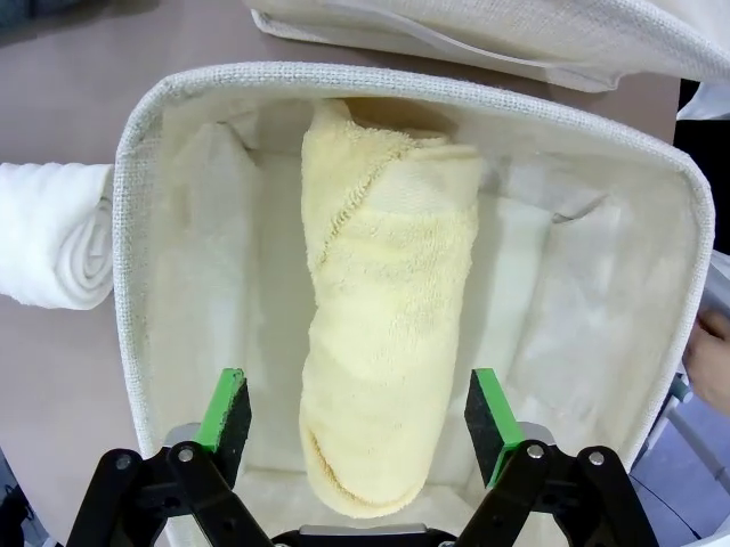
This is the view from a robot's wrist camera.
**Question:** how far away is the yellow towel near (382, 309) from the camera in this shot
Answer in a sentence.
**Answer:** The distance between the lens and the yellow towel near (382, 309) is 15.8 cm.

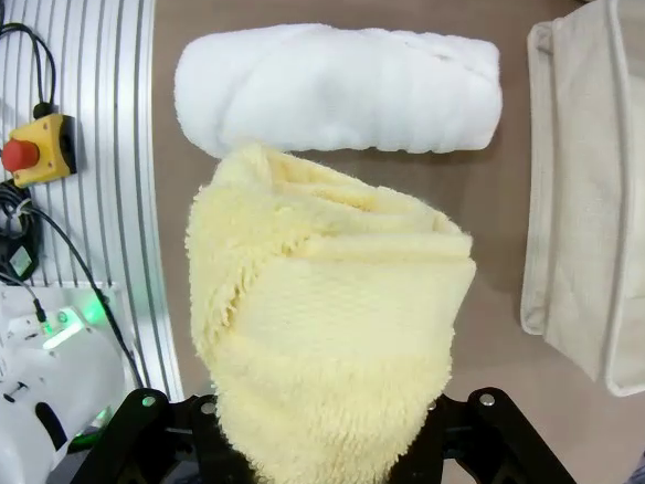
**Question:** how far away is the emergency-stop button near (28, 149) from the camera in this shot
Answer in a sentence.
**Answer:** The distance between the lens and the emergency-stop button near (28, 149) is 36.6 cm.

